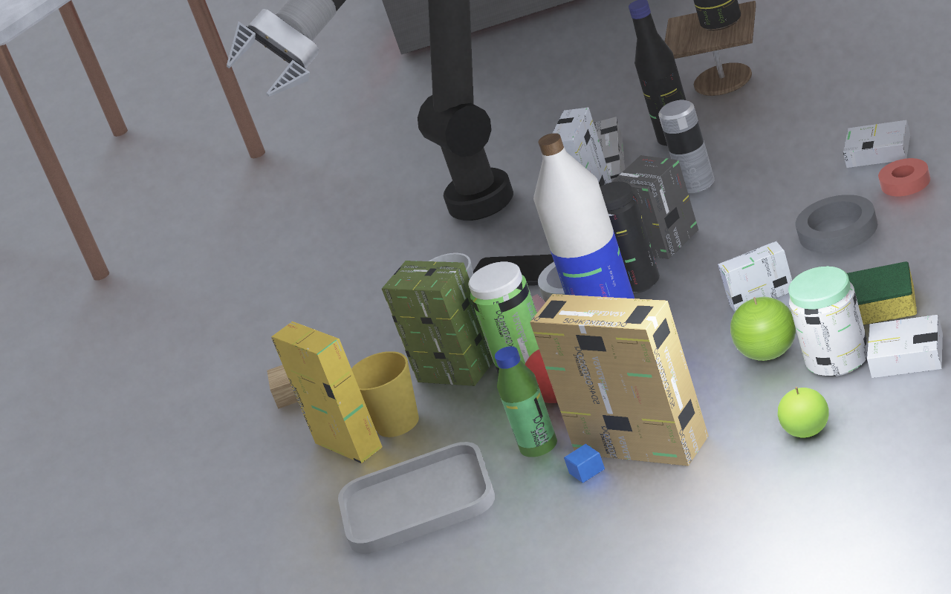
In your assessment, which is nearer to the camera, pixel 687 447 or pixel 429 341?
pixel 687 447

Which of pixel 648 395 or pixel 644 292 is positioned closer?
pixel 648 395

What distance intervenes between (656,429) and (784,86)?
3.096 ft

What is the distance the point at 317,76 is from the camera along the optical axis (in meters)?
4.050

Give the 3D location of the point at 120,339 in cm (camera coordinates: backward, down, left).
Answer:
(-343.9, 6.6, 54.7)

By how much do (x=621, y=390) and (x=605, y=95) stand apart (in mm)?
1031

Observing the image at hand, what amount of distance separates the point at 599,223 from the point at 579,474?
1.151 ft

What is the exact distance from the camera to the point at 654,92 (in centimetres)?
338.7

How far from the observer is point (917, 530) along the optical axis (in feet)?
8.226

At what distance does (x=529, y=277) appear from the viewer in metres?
3.212

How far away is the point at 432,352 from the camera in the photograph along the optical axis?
9.936 ft

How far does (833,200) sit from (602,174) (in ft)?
1.161

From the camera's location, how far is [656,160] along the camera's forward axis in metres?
3.156

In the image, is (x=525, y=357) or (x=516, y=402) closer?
(x=516, y=402)

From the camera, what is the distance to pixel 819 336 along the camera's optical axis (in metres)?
2.765

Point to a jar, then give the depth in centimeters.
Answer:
[631,235], 305.2 centimeters

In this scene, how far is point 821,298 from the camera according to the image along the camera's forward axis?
2.739 metres

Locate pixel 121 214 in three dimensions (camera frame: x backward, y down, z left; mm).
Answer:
(-3812, -142, 606)
